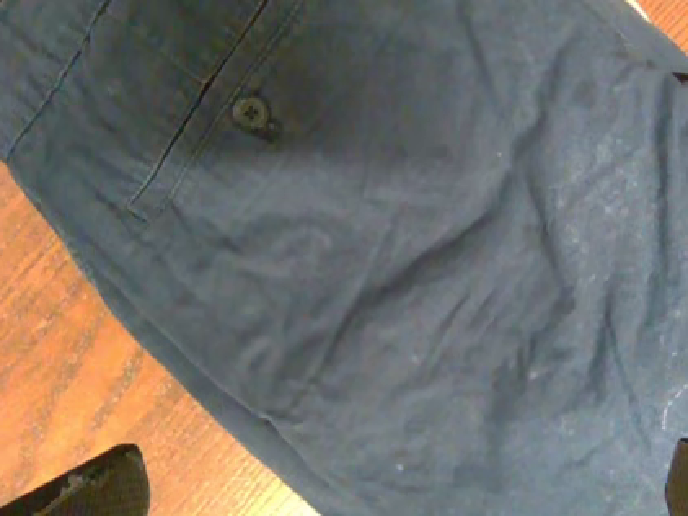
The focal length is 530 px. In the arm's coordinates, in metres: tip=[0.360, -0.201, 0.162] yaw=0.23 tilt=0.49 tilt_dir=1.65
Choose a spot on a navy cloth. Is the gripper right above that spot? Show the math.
Navy cloth: at (493, 258)
Going straight down, the gripper lands at: (377, 384)
Error right in the picture ≈ 0.053 m
Error up in the picture ≈ 0.059 m
Picture right, in the arm's axes = (cos(yaw), sin(yaw)) = (cos(0.23), sin(0.23)) = (0.974, 0.228)
Picture up, in the arm's axes = (-sin(yaw), cos(yaw)) = (-0.228, 0.974)
Move = error right × picture right + error up × picture up = 0.053 × (0.974, 0.228) + 0.059 × (-0.228, 0.974) = (0.038, 0.070) m
Target = tip + move = (0.360, -0.201) + (0.038, 0.070) = (0.398, -0.131) m
Distance to move = √(0.038² + 0.070²) = 0.080 m
Lined up (within 0.02 m)? 0.080 ≥ 0.02, so no
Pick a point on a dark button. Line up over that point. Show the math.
Dark button: at (250, 106)
Going straight down, the gripper lands at: (377, 384)
Error right in the picture ≈ -0.058 m
Error up in the picture ≈ 0.126 m
Picture right, in the arm's axes = (cos(yaw), sin(yaw)) = (cos(0.23), sin(0.23)) = (0.974, 0.228)
Picture up, in the arm's axes = (-sin(yaw), cos(yaw)) = (-0.228, 0.974)
Move = error right × picture right + error up × picture up = -0.058 × (0.974, 0.228) + 0.126 × (-0.228, 0.974) = (-0.085, 0.110) m
Target = tip + move = (0.360, -0.201) + (-0.085, 0.110) = (0.275, -0.091) m
Distance to move = √((-0.085)² + 0.110²) = 0.139 m
Lined up already (within 0.02 m)? 0.139 ≥ 0.02, so no
